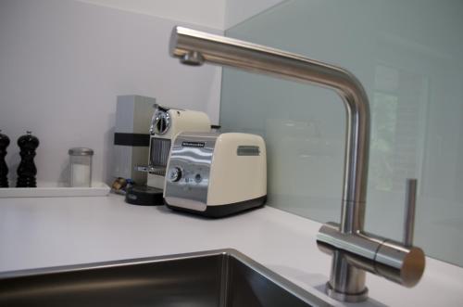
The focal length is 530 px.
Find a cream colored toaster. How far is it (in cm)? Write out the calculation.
Position in the image: (216, 173)
Edges: (166, 179), (266, 167)
Size in pixels = sqrt((266 - 166)^2 + (179 - 167)^2) = 101 px
Real size: about 27.5 cm
Depth = focal length * real size / size in pixels = 530 * 27.5 / 101 = 144.3 cm
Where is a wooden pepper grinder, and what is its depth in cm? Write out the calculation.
Position in the image: (27, 160)
Edges: (26, 186), (29, 131)
Size in pixels = sqrt((29 - 26)^2 + (186 - 131)^2) = 55 px
Real size: about 16.8 cm
Depth = focal length * real size / size in pixels = 530 * 16.8 / 55 = 161.9 cm
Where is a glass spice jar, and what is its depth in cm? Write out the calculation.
Position in the image: (81, 167)
Edges: (81, 147), (81, 186)
Size in pixels = 186 - 147 = 39 px
Real size: about 12.3 cm
Depth = focal length * real size / size in pixels = 530 * 12.3 / 39 = 167.2 cm
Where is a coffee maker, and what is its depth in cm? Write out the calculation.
Position in the image: (167, 135)
Edges: (147, 185), (186, 109)
Size in pixels = sqrt((186 - 147)^2 + (185 - 109)^2) = 85 px
Real size: about 25.8 cm
Depth = focal length * real size / size in pixels = 530 * 25.8 / 85 = 160.9 cm
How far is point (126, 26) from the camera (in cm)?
179.8
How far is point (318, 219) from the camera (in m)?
1.403
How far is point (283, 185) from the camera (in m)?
1.540
